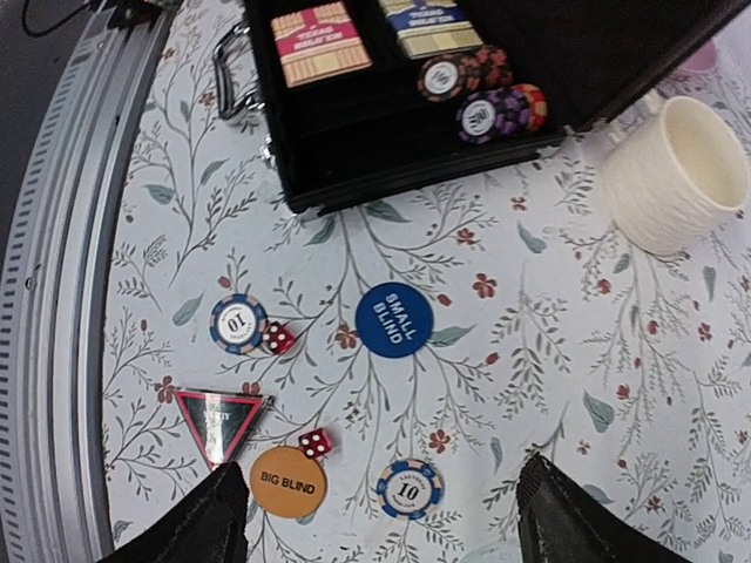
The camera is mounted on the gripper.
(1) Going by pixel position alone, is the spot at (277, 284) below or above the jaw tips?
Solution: above
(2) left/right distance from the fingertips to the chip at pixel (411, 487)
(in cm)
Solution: right: 2.0
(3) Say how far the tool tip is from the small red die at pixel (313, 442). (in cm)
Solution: 13.8
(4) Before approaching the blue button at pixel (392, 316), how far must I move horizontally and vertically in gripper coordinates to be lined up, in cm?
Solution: right: 0.9, down: 4.1
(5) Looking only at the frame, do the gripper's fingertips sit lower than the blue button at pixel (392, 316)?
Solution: yes
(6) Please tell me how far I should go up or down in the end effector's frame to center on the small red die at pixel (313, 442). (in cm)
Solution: down: 9.2
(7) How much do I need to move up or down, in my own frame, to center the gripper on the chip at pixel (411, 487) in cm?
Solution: down: 12.3
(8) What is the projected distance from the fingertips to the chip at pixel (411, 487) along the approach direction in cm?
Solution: 8.4
